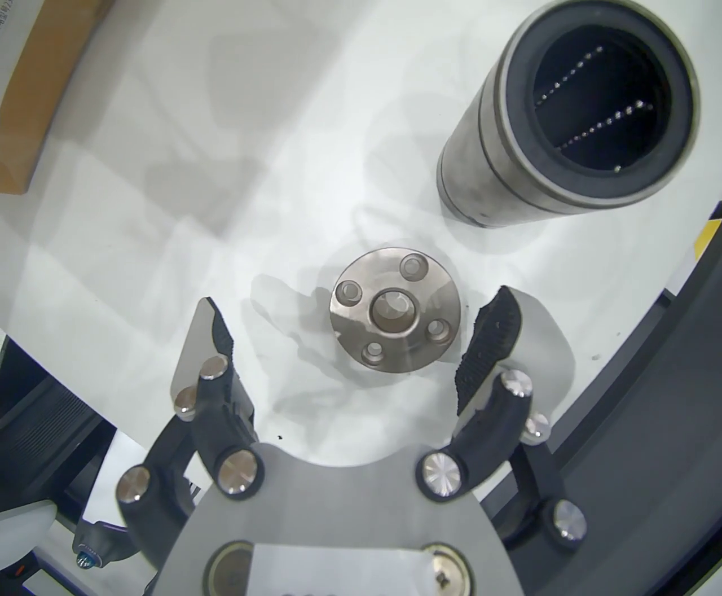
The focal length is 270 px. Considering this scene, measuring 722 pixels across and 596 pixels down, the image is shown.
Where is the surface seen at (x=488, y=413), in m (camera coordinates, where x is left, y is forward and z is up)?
(-0.036, 0.069, -0.033)

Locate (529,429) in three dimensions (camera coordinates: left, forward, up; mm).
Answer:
(-47, 69, -38)

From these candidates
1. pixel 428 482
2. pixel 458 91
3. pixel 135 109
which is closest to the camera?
pixel 428 482

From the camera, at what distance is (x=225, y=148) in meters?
0.138

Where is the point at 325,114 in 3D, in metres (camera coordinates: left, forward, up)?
(0.014, 0.129, 0.086)

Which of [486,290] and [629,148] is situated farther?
[486,290]

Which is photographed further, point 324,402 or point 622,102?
point 324,402

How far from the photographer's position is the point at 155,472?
0.067 meters

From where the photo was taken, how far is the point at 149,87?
13.8 cm

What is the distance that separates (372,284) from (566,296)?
0.098 metres

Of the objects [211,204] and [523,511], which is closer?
[523,511]

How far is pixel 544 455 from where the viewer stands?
0.231 ft

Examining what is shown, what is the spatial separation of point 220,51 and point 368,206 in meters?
0.112

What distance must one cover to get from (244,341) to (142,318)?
2.68 inches

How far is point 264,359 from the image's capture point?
154 mm

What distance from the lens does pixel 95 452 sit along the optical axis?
488 mm

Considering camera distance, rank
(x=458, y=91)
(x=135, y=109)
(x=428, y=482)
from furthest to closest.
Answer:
(x=135, y=109), (x=458, y=91), (x=428, y=482)

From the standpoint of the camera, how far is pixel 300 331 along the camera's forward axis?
0.149 metres

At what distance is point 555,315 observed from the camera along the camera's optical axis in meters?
0.131

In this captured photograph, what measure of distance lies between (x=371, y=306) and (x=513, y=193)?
0.244 feet

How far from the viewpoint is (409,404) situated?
0.148 meters

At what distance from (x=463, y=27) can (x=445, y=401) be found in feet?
0.607
